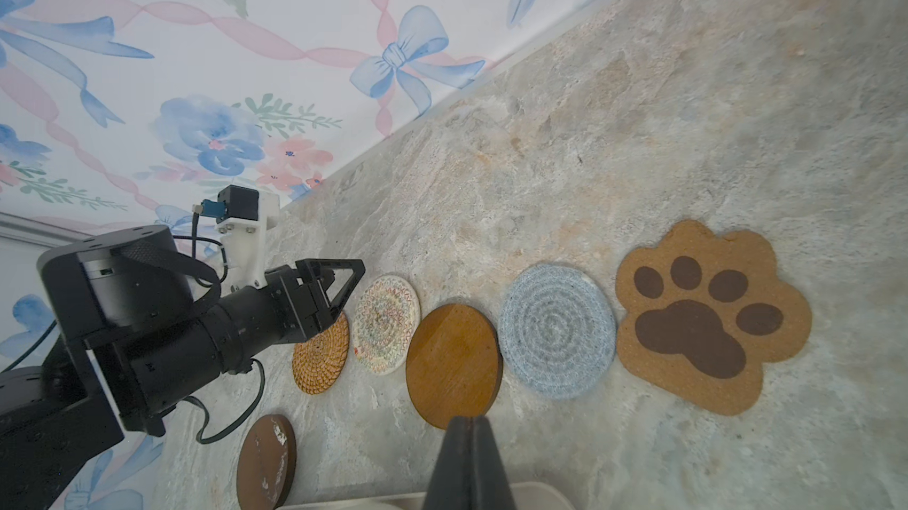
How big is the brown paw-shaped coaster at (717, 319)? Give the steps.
True size ≈ 12.1 cm
Edge pixels: (670, 392), (748, 231)
Size in the image = √((748 - 670)² + (392 - 231)²) = 179 px
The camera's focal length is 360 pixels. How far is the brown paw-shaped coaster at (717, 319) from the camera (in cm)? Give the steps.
Depth = focal length × true size / size in the image = 360 × 12.1 / 179 = 24.3 cm
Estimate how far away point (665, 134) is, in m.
0.314
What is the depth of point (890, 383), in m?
0.203
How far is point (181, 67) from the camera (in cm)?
43.4
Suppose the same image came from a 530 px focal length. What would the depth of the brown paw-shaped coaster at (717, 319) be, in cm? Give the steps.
Depth = focal length × true size / size in the image = 530 × 12.1 / 179 = 35.8 cm
